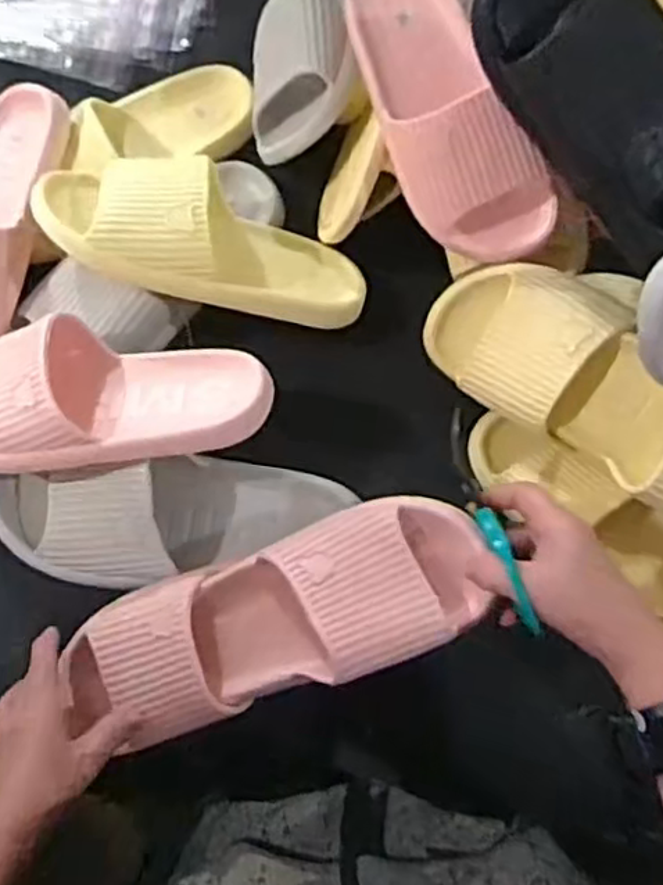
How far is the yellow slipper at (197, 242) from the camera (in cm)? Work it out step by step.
Opposite edges: (29, 200), (365, 280)
Physical size parallel to the image plane ≈ 26.8 cm
Size in pixels = √((365 - 29)² + (280 - 200)²) = 345 px
Focal length ≈ 840 px
Distance = focal length · physical size / size in pixels = 840 · 26.8 / 345 = 65.3 cm
